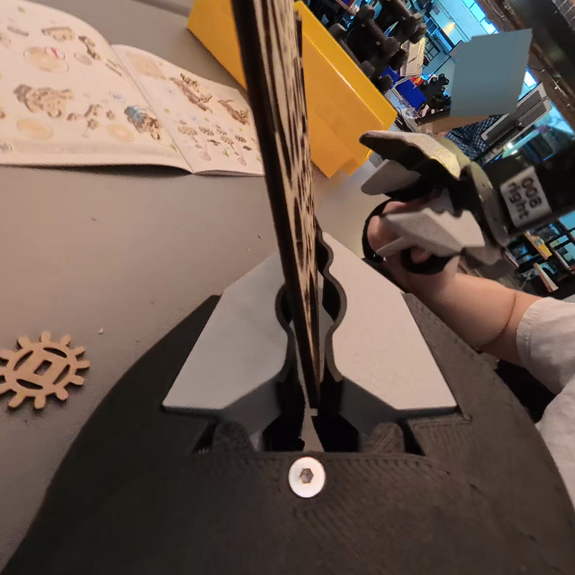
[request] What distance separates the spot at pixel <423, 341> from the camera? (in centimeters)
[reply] Maybe 7.7 centimeters.
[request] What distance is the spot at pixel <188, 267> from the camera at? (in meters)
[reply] Around 0.200 meters.
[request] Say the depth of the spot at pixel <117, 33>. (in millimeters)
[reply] I'd estimate 282 millimeters.
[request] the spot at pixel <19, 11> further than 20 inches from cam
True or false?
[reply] false
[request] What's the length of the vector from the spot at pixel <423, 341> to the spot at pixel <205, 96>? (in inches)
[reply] It's about 13.6 inches.
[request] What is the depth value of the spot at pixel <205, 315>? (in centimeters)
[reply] Roughly 9.2 centimeters.
